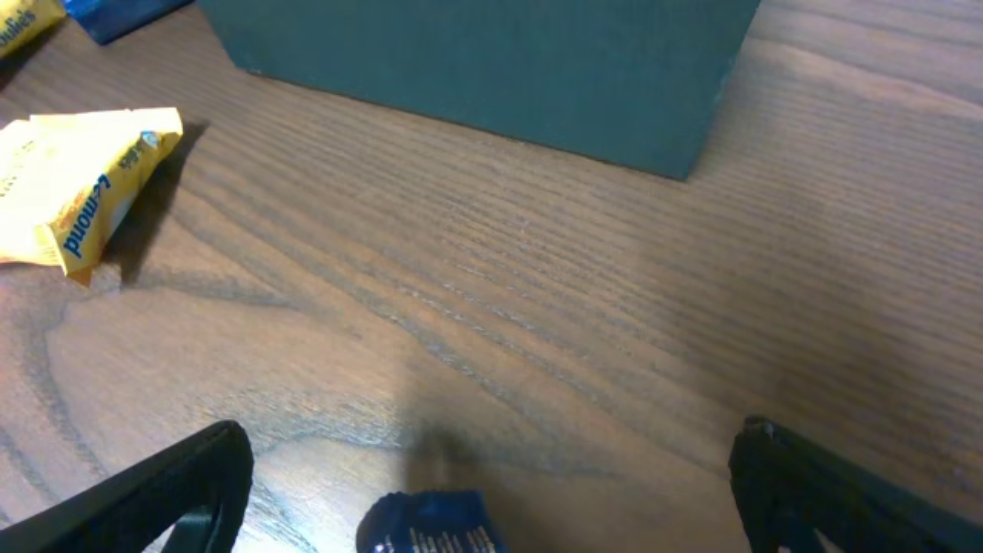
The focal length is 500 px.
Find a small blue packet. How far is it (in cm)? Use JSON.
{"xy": [432, 521], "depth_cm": 11.9}
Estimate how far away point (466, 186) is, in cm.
19.0
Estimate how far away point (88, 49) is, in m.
0.242
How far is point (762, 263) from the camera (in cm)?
16.7
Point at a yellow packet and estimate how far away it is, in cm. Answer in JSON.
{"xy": [80, 160], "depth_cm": 17.5}
